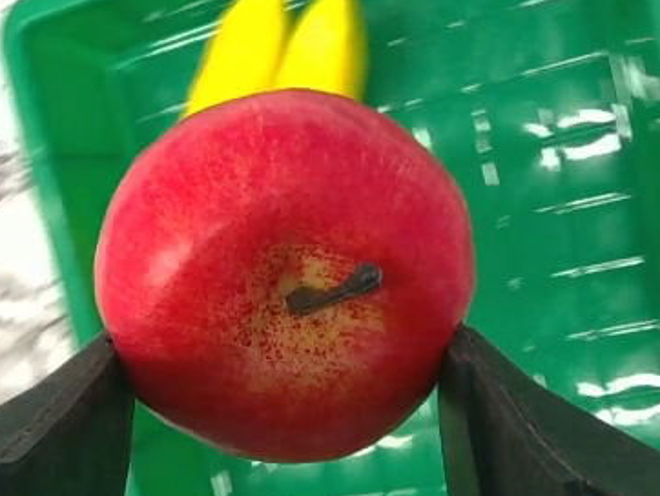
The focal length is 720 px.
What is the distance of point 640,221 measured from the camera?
0.285 meters

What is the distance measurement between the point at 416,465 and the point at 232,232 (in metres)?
0.234

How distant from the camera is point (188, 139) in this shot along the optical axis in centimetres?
12.3

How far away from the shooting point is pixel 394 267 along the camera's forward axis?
12.4cm

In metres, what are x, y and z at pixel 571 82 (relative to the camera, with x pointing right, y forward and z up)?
(0.097, 0.286, 0.066)

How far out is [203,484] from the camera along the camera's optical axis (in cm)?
33.4

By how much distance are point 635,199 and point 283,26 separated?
0.507 feet

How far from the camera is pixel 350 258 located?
0.123 m

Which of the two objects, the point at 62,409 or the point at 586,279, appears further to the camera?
the point at 586,279

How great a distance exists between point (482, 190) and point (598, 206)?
47mm

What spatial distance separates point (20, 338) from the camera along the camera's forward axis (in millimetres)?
370

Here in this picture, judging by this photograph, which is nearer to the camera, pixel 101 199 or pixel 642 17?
pixel 642 17

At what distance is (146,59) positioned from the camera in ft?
1.088

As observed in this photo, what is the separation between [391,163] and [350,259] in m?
0.018

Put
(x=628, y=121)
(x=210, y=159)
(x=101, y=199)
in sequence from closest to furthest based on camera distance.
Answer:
(x=210, y=159)
(x=628, y=121)
(x=101, y=199)

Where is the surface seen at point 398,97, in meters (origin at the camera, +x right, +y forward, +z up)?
(0.029, 0.304, 0.064)

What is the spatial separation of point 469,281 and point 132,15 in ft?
0.706

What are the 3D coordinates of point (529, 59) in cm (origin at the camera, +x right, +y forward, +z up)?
(8.1, 28.9, 7.6)

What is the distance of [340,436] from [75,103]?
229mm

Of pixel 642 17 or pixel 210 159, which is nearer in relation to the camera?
pixel 210 159

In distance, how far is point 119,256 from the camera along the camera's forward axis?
0.398ft

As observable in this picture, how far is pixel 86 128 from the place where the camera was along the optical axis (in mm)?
309

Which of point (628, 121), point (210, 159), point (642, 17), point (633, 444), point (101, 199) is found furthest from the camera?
point (101, 199)
